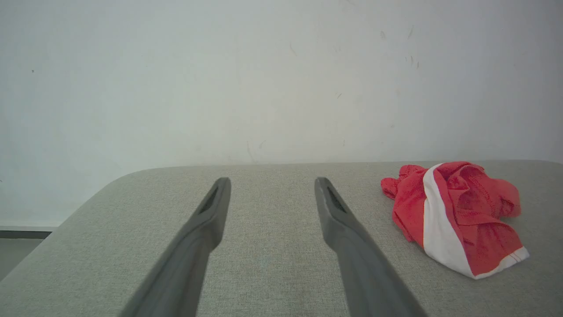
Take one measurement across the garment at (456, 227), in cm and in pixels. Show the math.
True size ≈ 12.8 cm
Endpoints: (445, 162), (464, 274)
Size in pixels = √((464 - 445)² + (274 - 162)²) = 114 px
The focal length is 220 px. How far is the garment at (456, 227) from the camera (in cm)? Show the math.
Depth = focal length · true size / size in pixels = 220 · 12.8 / 114 = 24.7 cm
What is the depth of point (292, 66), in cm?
50.4
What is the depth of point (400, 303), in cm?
5.2
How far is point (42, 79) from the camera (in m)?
0.502
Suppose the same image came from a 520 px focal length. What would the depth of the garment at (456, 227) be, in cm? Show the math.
Depth = focal length · true size / size in pixels = 520 · 12.8 / 114 = 58.4 cm
